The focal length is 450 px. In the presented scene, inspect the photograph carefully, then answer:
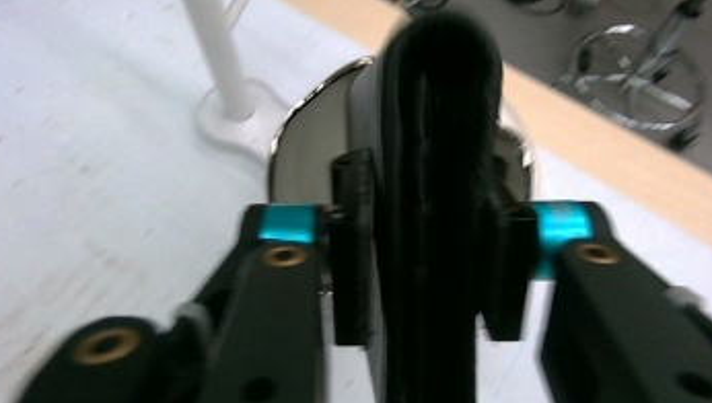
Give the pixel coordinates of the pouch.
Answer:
[441,120]

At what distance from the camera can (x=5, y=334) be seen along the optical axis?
263 mm

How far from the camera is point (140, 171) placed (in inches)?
12.34

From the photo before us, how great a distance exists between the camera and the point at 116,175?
1.023 feet

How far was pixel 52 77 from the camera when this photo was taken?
352 mm

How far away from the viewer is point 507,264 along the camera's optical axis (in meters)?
0.084

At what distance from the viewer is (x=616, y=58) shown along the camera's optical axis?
1207 mm

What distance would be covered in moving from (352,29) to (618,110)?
3.134 ft

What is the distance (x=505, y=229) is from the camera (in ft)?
0.273

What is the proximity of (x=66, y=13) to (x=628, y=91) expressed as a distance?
111.7 cm

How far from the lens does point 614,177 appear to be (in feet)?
1.094

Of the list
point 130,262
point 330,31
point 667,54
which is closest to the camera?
point 130,262

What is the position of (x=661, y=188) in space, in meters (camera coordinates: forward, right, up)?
(0.332, 0.236, 0.010)

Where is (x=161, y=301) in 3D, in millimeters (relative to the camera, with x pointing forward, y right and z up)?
(272, -116, -60)

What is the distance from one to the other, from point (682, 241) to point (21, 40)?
51.8 centimetres

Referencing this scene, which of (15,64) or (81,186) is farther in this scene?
(15,64)

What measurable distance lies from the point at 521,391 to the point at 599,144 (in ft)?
0.690

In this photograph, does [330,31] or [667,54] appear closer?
[330,31]
